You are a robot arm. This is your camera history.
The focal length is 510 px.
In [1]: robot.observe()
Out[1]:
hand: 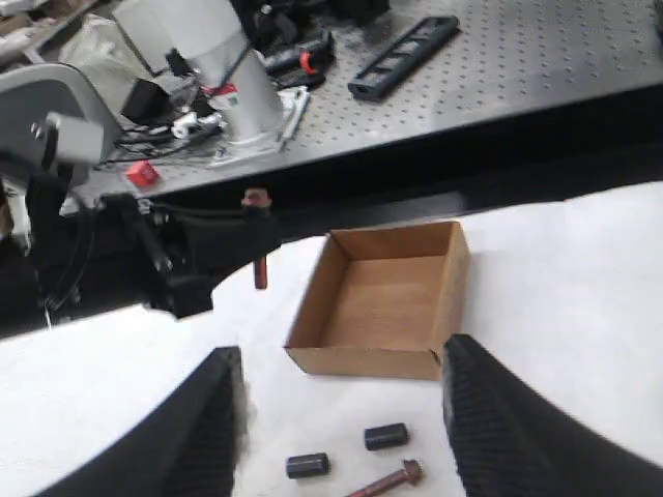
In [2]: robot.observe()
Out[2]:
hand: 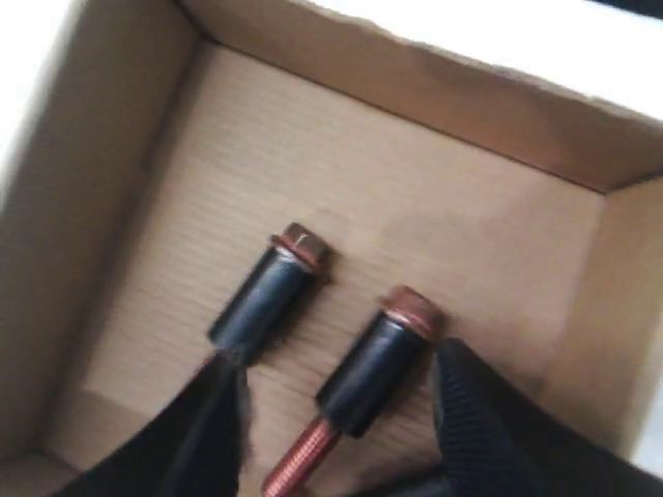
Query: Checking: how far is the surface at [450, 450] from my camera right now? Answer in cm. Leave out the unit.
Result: 10.7
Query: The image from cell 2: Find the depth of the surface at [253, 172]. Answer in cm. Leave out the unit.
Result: 16.5
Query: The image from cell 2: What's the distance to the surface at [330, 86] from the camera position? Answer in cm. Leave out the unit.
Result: 15.7
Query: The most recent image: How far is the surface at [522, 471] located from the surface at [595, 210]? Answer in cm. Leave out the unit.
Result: 10.8
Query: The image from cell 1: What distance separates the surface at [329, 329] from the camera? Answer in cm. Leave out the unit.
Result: 56.2
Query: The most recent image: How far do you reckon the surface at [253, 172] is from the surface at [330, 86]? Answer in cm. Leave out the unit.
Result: 3.7
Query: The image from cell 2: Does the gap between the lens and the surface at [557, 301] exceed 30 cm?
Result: no
